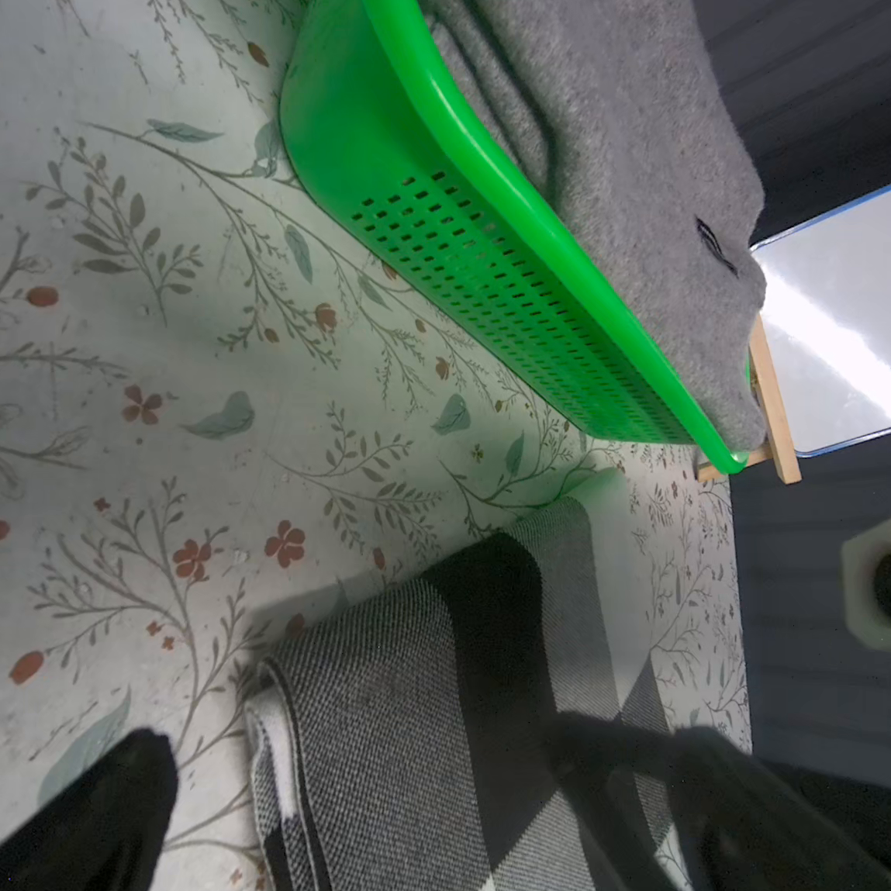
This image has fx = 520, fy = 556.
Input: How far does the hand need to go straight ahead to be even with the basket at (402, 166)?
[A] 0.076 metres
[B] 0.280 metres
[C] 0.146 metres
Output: C
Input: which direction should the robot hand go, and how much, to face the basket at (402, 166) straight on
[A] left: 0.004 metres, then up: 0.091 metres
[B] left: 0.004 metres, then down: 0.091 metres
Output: A
